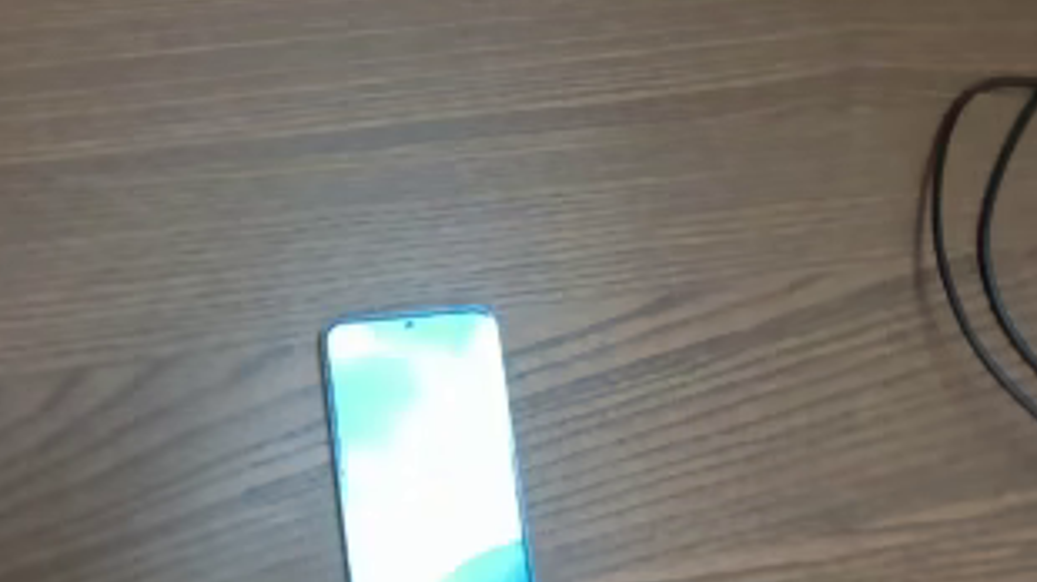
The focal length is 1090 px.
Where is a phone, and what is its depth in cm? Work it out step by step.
Location: (423, 419)
Endpoints: (342, 515), (518, 491)
Apparent span = √((518 − 342)² + (515 − 491)²) = 178 px
Actual span ≈ 7.4 cm
Depth = focal length × actual span / apparent span = 1090 × 7.4 / 178 = 45.3 cm
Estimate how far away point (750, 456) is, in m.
0.496
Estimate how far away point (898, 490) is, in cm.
50.9
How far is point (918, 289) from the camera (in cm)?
53.0
